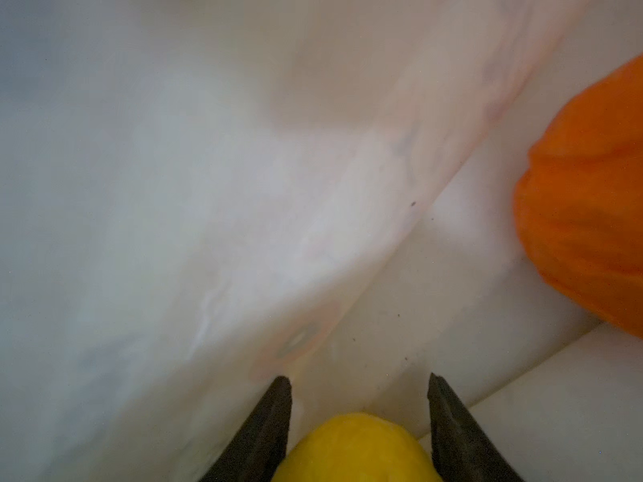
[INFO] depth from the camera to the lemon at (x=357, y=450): 0.069 m
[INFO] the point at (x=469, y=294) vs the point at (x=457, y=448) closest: The point at (x=457, y=448)
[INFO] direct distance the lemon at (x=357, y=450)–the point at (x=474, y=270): 0.062 m
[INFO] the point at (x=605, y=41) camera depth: 0.073 m
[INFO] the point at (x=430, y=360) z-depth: 0.094 m
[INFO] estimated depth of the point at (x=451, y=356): 0.091 m
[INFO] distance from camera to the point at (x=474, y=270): 0.087 m
